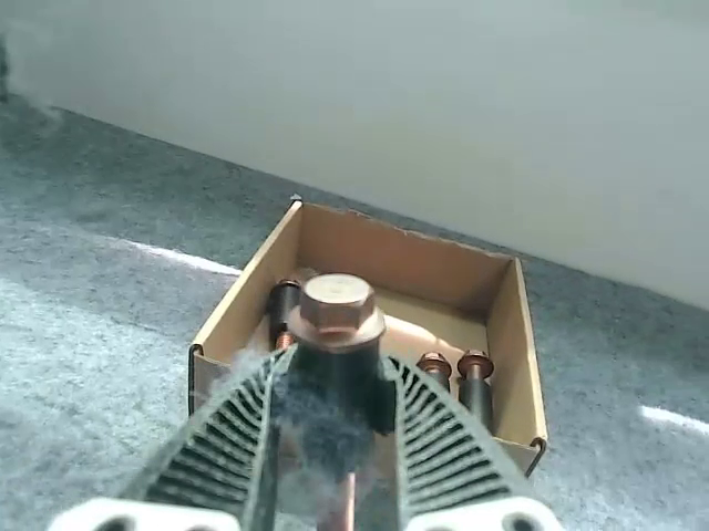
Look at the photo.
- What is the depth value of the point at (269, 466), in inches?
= 3.7
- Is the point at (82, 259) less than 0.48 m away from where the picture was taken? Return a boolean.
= true
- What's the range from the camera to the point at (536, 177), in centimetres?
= 41.8
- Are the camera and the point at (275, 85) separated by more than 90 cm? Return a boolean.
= false
